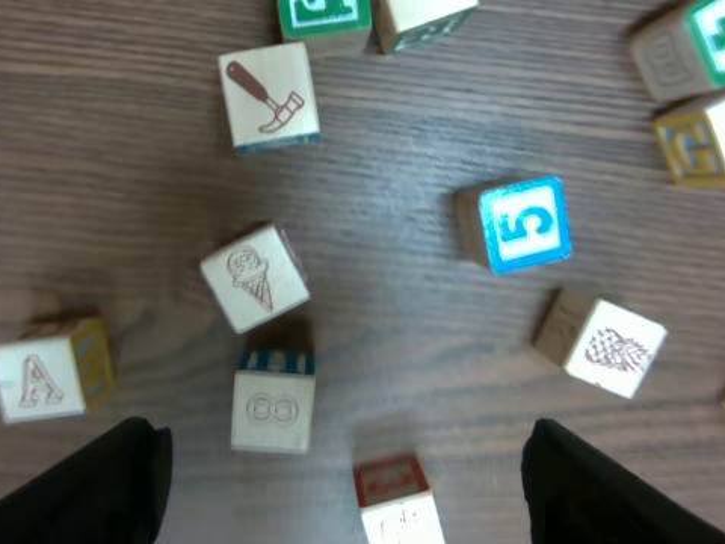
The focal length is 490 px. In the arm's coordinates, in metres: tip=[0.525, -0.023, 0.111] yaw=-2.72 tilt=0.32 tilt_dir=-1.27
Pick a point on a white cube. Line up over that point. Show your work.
White cube: at (601, 340)
Where the gripper would land: (316, 315)
Offset right in the image ≈ 0.106 m
Offset up in the image ≈ -0.003 m
Image right, in the arm's axes = (cos(yaw), sin(yaw)) = (cos(-2.72), sin(-2.72)) = (-0.912, -0.409)
Image up, in the arm's axes = (-sin(yaw), cos(yaw)) = (0.409, -0.912)
Move = offset right × image right + offset up × image up = 0.106 × (-0.912, -0.409) + (-0.003) × (0.409, -0.912) = (-0.098, -0.041) m
Goal = tip + move = (0.525, -0.023) + (-0.098, -0.041) = (0.427, -0.064) m
Length of the move = √((-0.098)² + (-0.041)²) = 0.106 m
Lined up already (within 0.02 m)? 0.106 ≥ 0.02, so no
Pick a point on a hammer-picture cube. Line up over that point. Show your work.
Hammer-picture cube: at (265, 74)
Where the gripper would land: (316, 315)
Offset right in the image ≈ -0.019 m
Offset up in the image ≈ 0.090 m
Image right, in the arm's axes = (cos(yaw), sin(yaw)) = (cos(-2.72), sin(-2.72)) = (-0.912, -0.409)
Image up, in the arm's axes = (-sin(yaw), cos(yaw)) = (0.409, -0.912)
Move = offset right × image right + offset up × image up = -0.019 × (-0.912, -0.409) + 0.090 × (0.409, -0.912) = (0.054, -0.074) m
Goal = tip + move = (0.525, -0.023) + (0.054, -0.074) = (0.579, -0.097) m
Length of the move = √(0.054² + (-0.074)²) = 0.092 m
Lined up already (within 0.02 m)? 0.092 ≥ 0.02, so no
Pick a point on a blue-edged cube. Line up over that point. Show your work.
Blue-edged cube: at (514, 221)
Where the gripper would land: (316, 315)
Offset right in the image ≈ 0.069 m
Offset up in the image ≈ 0.042 m
Image right, in the arm's axes = (cos(yaw), sin(yaw)) = (cos(-2.72), sin(-2.72)) = (-0.912, -0.409)
Image up, in the arm's axes = (-sin(yaw), cos(yaw)) = (0.409, -0.912)
Move = offset right × image right + offset up × image up = 0.069 × (-0.912, -0.409) + 0.042 × (0.409, -0.912) = (-0.046, -0.067) m
Goal = tip + move = (0.525, -0.023) + (-0.046, -0.067) = (0.479, -0.090) m
Length of the move = √((-0.046)² + (-0.067)²) = 0.081 m
Lined up already (within 0.02 m)? 0.081 ≥ 0.02, so no
